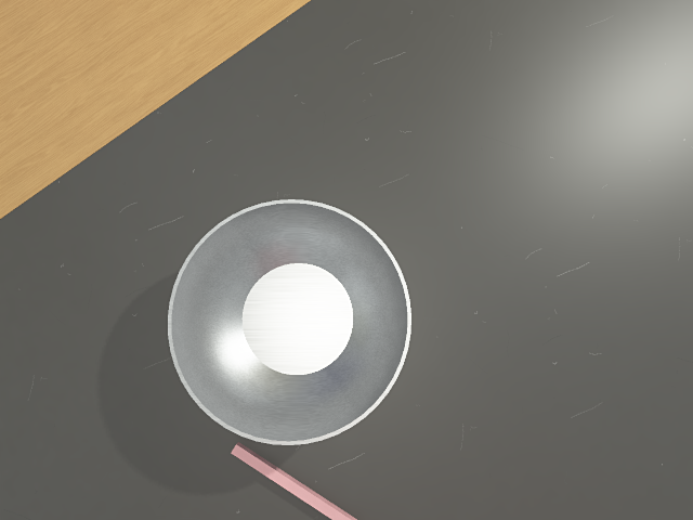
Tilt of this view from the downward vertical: 8°
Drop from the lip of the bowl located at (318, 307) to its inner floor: 6.0 centimetres
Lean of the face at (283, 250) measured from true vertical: 52°
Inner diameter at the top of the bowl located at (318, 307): 17.7 centimetres
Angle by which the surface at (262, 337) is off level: 0°
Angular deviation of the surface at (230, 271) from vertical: 46°
